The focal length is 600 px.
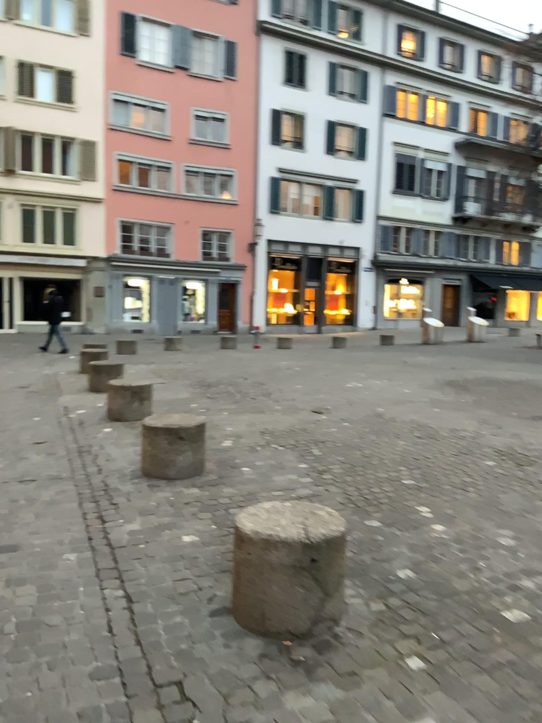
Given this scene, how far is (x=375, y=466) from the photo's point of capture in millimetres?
4664

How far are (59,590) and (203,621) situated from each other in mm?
699

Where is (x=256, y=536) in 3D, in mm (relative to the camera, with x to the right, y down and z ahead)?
(-52, 740, 2438)

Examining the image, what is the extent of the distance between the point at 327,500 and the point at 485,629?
5.29 ft

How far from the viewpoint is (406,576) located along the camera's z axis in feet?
9.54

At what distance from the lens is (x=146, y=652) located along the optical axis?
7.45 feet

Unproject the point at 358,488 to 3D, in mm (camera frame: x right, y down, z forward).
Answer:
(615, 936, 4180)

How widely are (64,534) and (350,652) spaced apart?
5.73ft

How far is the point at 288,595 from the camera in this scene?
7.73 ft

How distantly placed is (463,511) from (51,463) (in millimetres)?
2905

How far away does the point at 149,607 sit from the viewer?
2576mm

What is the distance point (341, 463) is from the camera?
4.69 metres

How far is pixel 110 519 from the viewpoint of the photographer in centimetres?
353

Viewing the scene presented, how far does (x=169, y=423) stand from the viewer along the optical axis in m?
4.46

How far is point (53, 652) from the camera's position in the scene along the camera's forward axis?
2234mm

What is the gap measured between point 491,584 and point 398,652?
2.58 ft

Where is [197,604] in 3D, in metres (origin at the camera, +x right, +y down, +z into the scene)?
(-0.31, 1.08, 2.61)
